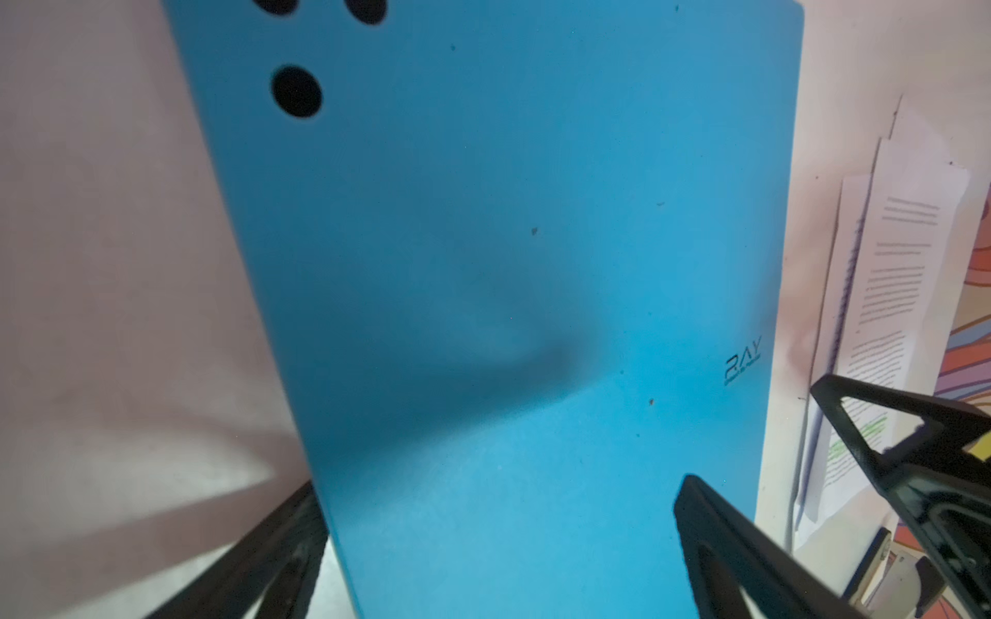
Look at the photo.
To keep a napkin apart from the files at (884, 294), which side of the photo, left or right, should it be placed on?
Answer:
Left
A crop window starts centred on the image; to bring it closer to the files at (884, 294), should it slide left or right?
Answer:
Right
